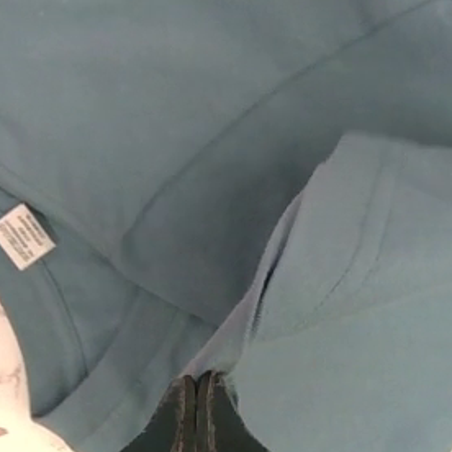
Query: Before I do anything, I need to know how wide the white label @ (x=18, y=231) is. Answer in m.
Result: The white label @ (x=18, y=231) is roughly 0.020 m across.
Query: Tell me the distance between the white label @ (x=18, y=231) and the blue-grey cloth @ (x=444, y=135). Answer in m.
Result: In the real scene, the white label @ (x=18, y=231) and the blue-grey cloth @ (x=444, y=135) are separated by 0.208 m, point to point.
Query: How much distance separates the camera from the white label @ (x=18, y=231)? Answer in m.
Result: In this image, the depth of the white label @ (x=18, y=231) is roughly 0.307 m.
